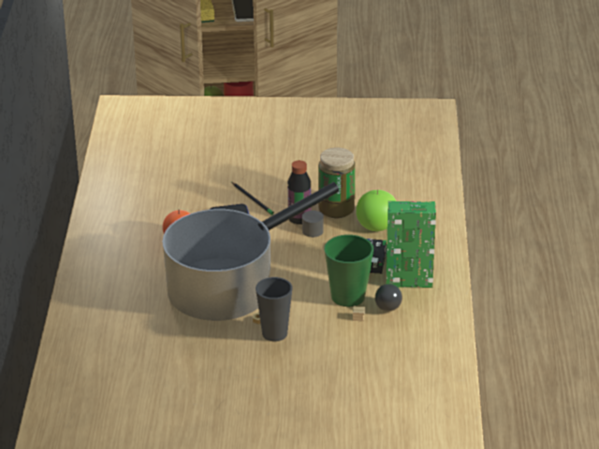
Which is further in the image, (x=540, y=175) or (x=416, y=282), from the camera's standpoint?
(x=540, y=175)

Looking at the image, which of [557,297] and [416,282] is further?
[557,297]

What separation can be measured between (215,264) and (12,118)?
18.77 inches

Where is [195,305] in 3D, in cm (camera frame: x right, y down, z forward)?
(-19.2, 14.9, 324.9)

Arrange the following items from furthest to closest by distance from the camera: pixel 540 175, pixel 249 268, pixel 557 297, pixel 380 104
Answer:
pixel 540 175, pixel 557 297, pixel 380 104, pixel 249 268

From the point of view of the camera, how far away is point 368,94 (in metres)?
5.41

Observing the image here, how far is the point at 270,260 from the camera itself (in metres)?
3.29

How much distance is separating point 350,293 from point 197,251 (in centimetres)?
32.5

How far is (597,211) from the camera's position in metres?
4.89

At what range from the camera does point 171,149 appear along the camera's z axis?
12.292ft

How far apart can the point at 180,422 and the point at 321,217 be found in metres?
0.62

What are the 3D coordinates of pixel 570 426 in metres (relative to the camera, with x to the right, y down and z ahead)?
(0.636, 0.474, 4.156)

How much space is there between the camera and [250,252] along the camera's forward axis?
3.38m

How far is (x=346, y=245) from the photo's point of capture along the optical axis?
3299mm

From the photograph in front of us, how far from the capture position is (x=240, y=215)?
334.9cm

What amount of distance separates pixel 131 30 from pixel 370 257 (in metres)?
2.70

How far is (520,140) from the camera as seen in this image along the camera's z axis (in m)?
5.19
